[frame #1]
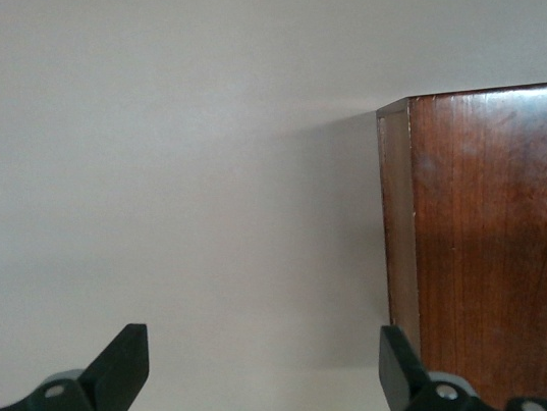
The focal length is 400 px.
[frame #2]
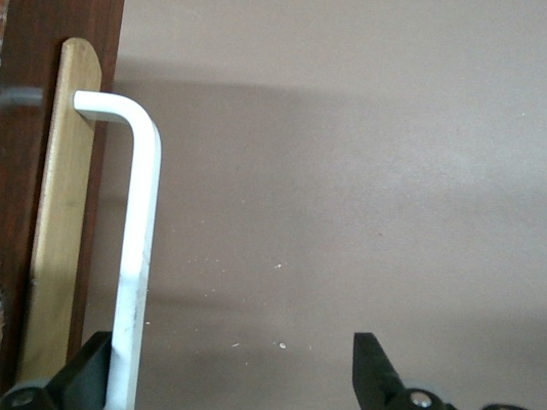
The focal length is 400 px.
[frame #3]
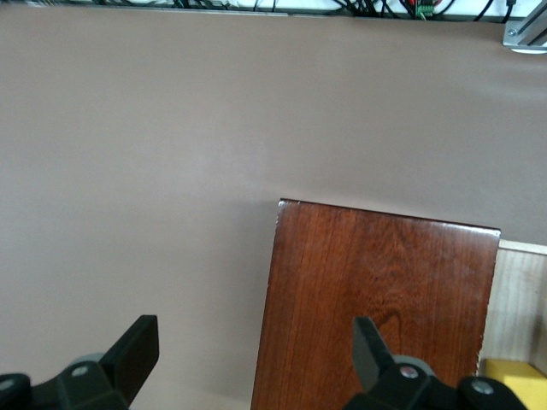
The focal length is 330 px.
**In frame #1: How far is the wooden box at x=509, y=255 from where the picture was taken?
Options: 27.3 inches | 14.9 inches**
14.9 inches

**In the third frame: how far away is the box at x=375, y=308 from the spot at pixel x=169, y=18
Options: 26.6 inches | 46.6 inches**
26.6 inches

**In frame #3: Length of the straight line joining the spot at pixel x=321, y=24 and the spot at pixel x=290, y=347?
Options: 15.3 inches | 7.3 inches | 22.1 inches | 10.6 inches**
22.1 inches

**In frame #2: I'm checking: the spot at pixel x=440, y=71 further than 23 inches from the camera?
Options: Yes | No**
No

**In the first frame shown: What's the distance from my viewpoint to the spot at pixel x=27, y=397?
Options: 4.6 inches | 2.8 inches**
4.6 inches

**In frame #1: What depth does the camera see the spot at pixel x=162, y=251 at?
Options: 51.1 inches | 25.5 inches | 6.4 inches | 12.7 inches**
25.5 inches

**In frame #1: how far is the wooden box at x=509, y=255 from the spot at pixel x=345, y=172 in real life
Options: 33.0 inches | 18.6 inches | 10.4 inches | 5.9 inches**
10.4 inches

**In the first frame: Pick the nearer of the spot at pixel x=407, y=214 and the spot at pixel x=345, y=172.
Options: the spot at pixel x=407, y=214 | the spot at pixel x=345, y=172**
the spot at pixel x=407, y=214

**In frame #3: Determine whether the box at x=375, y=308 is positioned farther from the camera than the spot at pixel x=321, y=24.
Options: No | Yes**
No

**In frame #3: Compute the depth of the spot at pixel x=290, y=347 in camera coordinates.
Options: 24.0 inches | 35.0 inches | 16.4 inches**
16.4 inches

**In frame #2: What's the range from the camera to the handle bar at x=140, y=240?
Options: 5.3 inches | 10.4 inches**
5.3 inches

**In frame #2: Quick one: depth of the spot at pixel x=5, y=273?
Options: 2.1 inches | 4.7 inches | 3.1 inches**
4.7 inches

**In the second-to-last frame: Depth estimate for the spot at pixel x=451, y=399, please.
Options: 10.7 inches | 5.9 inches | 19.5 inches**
10.7 inches

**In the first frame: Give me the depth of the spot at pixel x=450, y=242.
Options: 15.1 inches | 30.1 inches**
15.1 inches

